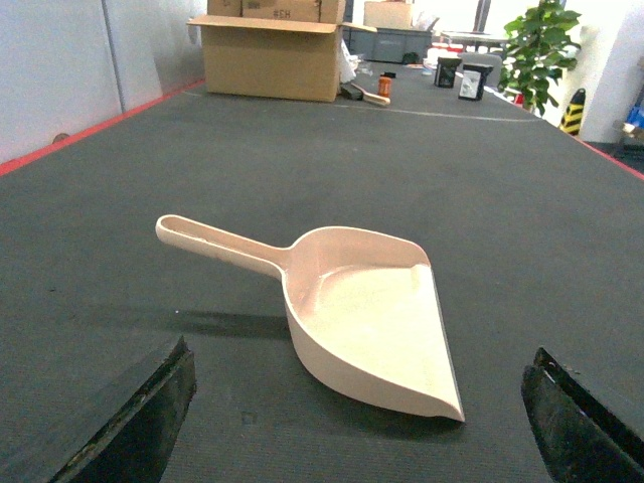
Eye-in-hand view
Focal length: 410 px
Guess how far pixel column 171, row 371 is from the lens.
approximately 8.9 centimeters

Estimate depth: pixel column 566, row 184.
approximately 86.0 centimeters

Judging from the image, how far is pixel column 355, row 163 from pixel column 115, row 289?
approximately 57.3 centimeters

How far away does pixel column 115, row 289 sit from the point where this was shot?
approximately 45.0 centimeters

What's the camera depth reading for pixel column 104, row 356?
approximately 36.4 centimeters

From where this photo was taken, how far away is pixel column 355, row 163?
approximately 88.2 centimeters

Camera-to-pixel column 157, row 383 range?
approximately 8.3 centimeters

